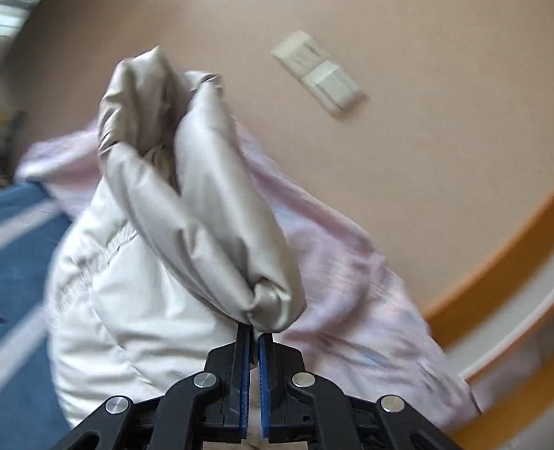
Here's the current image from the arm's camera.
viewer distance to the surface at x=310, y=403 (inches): 2.7
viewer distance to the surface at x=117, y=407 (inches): 2.2
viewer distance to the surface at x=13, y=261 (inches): 9.8
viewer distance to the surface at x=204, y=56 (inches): 20.7
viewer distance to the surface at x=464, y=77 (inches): 19.2
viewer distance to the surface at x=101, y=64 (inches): 20.9
